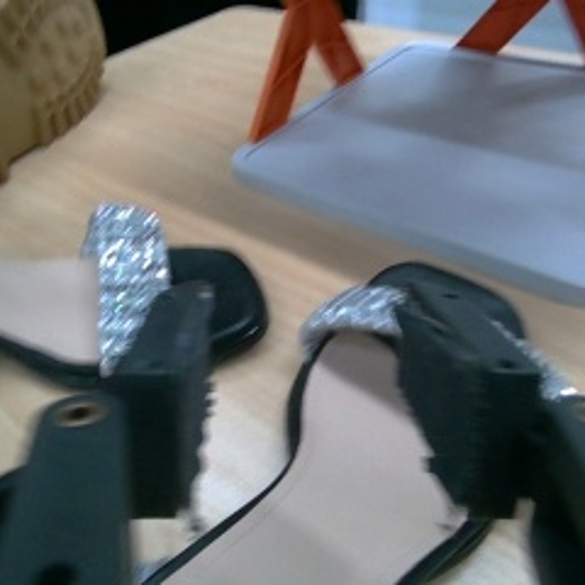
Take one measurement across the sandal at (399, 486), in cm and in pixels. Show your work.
Real span ≈ 7.2 cm
Edges: (288, 418), (481, 537)
Apparent span = sqrt((481 - 288)^2 + (537 - 418)^2) = 227 px
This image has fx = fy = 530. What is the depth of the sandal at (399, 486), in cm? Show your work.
Distance = focal length * real span / apparent span = 530 * 7.2 / 227 = 16.8 cm
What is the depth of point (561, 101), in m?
0.373
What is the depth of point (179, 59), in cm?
54.2
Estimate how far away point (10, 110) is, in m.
0.389
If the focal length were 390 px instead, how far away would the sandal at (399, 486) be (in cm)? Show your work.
Distance = focal length * real span / apparent span = 390 * 7.2 / 227 = 12.4 cm
